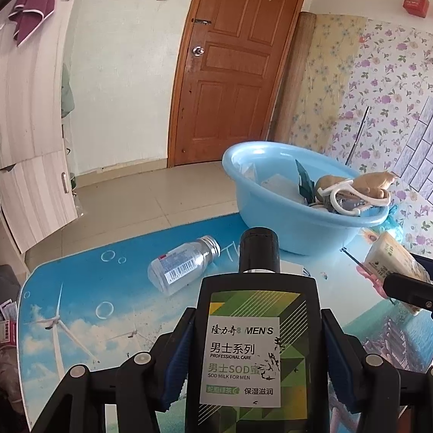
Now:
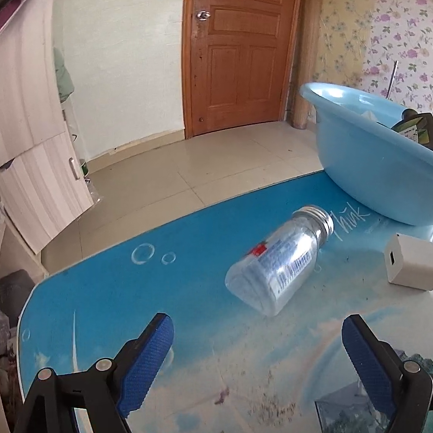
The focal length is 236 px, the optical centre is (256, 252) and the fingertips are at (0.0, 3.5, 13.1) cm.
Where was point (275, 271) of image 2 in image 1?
[169, 269]
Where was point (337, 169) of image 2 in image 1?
[243, 212]
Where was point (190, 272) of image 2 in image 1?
[132, 269]
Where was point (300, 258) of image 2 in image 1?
[187, 264]
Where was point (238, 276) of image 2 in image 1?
[150, 269]
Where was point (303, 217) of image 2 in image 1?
[197, 242]
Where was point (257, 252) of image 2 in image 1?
[161, 257]
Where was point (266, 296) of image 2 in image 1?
[163, 283]
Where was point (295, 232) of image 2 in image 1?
[186, 249]
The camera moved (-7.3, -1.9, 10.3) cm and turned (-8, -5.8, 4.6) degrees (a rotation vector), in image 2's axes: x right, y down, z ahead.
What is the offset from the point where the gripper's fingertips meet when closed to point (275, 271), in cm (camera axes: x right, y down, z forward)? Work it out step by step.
Same point in image 1: (169, 269)
Lens distortion: too large to triangulate
Depth by eye ≈ 12.6 cm
Right of the camera = (x - centre x) · depth / focal length = (275 - 256) · 12.6 / 236 = 1.0 cm
Down from the camera = (y - centre y) · depth / focal length = (271 - 252) · 12.6 / 236 = 1.0 cm
From the fingertips = (right, down, depth) - fingertips = (1.0, 1.0, 12.6) - (0.0, 3.5, 13.1) = (1.0, -2.5, -0.5) cm
Between the fingers? no
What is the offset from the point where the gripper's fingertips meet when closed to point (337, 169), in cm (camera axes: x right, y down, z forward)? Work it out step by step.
Same point in image 1: (243, 212)
Lens distortion: too large to triangulate
Depth by eye ≈ 20.9 cm
Right of the camera ≈ 7.9 cm
Down from the camera ≈ -8.0 cm
From the fingertips = (right, down, depth) - fingertips = (7.9, -8.0, 20.9) - (0.0, 3.5, 13.1) = (7.9, -11.5, 7.8) cm
Between the fingers? no
